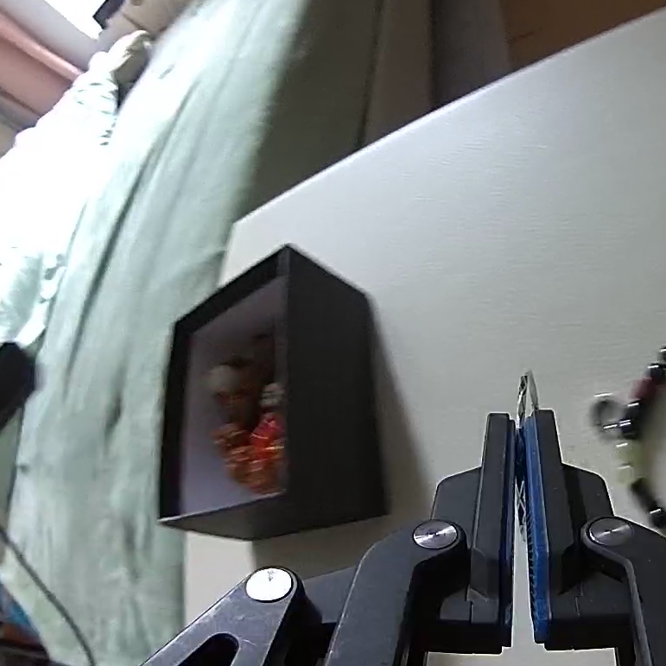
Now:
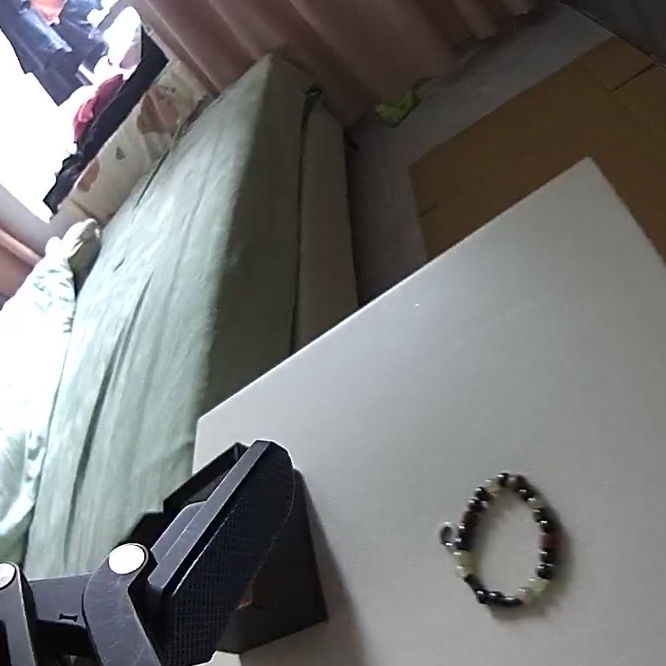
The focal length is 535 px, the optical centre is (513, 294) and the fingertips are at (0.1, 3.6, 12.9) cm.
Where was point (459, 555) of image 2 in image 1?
[624, 446]
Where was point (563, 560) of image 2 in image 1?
out of view
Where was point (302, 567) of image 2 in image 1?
[354, 437]
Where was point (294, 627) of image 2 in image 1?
[334, 519]
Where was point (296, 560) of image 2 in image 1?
[344, 424]
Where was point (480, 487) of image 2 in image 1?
out of view
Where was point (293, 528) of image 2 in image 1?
[345, 378]
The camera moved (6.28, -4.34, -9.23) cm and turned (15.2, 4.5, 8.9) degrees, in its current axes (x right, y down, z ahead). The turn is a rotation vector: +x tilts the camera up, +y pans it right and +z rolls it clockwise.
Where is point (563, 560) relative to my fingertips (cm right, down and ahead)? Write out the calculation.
Match in image 1: out of view, so can't triangulate
Estimated depth ≈ 22.4 cm
Right of the camera ≈ 2.3 cm
Down from the camera ≈ 12.3 cm
Offset = (right, down, depth) − fingertips = (2.3, 12.3, 22.4) − (0.1, 3.6, 12.9) = (2.2, 8.7, 9.5) cm
Would the fingertips close on that exact spot? no
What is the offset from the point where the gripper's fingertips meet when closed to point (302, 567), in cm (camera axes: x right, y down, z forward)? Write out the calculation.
Match in image 1: (354, 437)
Lens distortion: too large to triangulate
Estimated depth ≈ 28.3 cm
Right of the camera ≈ -13.1 cm
Down from the camera ≈ 17.1 cm
Offset = (right, down, depth) − fingertips = (-13.1, 17.1, 28.3) − (0.1, 3.6, 12.9) = (-13.2, 13.5, 15.4) cm
Would the fingertips close on that exact spot? no
